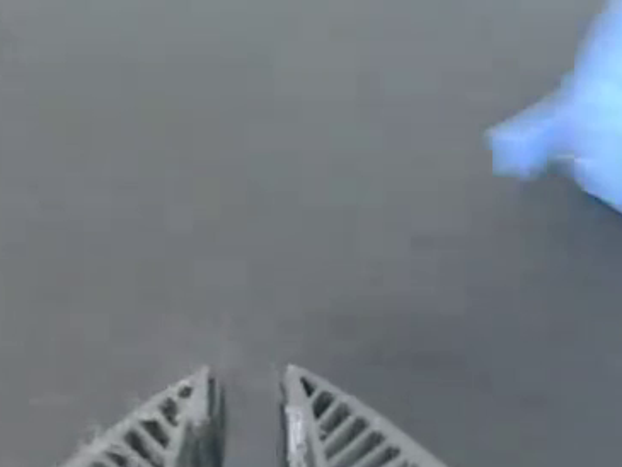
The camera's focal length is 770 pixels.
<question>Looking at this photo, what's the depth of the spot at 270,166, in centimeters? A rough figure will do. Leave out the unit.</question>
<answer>28</answer>
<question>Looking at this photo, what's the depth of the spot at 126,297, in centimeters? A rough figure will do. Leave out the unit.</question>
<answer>25</answer>
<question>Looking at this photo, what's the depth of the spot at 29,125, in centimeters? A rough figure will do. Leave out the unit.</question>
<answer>29</answer>
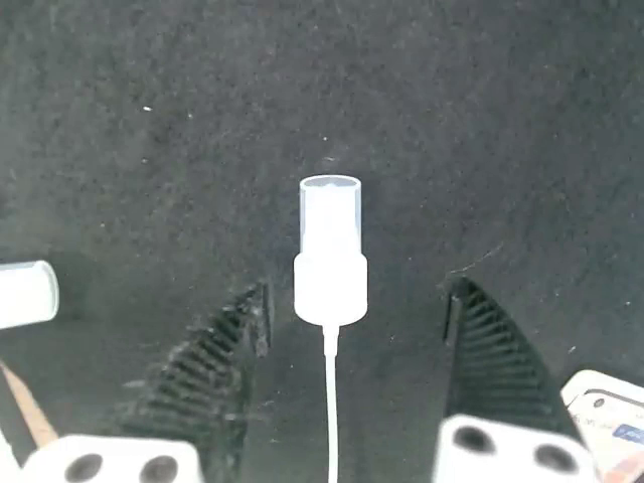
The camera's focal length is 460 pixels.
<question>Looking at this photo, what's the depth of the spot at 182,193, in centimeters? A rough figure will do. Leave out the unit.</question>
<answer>13</answer>
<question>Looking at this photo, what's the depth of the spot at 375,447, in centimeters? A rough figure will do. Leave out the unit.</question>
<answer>19</answer>
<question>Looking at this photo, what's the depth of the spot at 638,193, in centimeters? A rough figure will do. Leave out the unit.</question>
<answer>16</answer>
